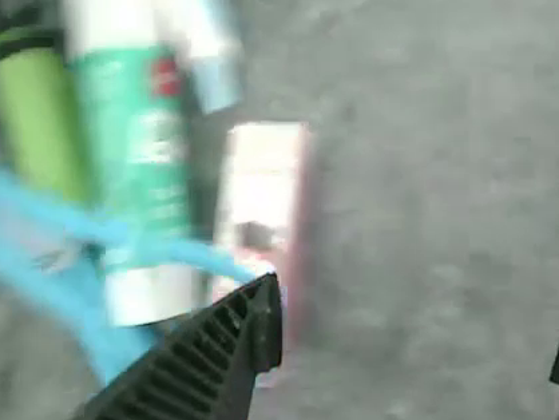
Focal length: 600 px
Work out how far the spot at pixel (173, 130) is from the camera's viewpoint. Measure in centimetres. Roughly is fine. 15 centimetres.
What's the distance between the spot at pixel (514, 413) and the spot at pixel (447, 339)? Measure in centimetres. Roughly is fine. 3 centimetres.
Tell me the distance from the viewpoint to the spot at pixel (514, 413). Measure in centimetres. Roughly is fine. 16 centimetres.
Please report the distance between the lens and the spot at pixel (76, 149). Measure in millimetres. 151 millimetres.
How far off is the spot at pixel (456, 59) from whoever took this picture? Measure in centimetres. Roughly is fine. 16 centimetres.
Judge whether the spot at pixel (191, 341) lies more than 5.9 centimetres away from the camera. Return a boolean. True
